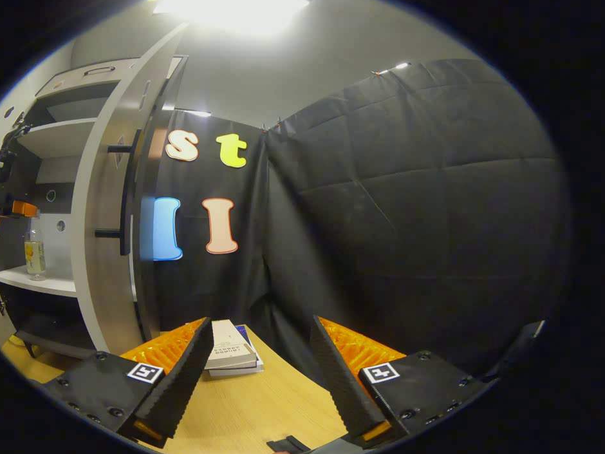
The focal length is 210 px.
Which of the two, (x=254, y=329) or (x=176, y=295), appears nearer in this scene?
(x=176, y=295)

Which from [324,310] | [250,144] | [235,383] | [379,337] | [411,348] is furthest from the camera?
[250,144]

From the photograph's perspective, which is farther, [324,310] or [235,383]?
[324,310]

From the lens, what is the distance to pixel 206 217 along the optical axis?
35.51 inches

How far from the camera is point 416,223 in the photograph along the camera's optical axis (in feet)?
1.93

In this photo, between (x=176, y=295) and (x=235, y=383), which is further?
(x=176, y=295)

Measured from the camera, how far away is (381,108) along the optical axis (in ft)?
2.13

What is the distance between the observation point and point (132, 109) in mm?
156

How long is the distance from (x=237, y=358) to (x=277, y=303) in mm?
547

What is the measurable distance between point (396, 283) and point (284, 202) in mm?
691

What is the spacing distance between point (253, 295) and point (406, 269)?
2.554 ft

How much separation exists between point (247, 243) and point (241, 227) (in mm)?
105

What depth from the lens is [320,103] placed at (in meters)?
0.89

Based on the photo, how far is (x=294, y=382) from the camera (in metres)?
0.47

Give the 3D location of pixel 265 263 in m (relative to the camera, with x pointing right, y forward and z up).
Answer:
(-0.194, 1.070, -0.223)

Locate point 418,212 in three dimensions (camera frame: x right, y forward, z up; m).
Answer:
(0.377, 0.584, 0.053)

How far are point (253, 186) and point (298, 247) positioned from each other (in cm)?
50.9

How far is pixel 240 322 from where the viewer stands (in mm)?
962

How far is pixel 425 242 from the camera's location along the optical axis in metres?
0.56

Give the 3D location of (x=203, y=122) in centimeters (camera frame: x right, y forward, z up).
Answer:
(-55.9, 98.9, 73.8)

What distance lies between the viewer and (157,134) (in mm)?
363

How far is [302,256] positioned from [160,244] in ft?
2.04

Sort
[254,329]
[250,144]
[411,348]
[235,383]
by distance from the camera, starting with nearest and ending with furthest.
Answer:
[235,383]
[411,348]
[254,329]
[250,144]
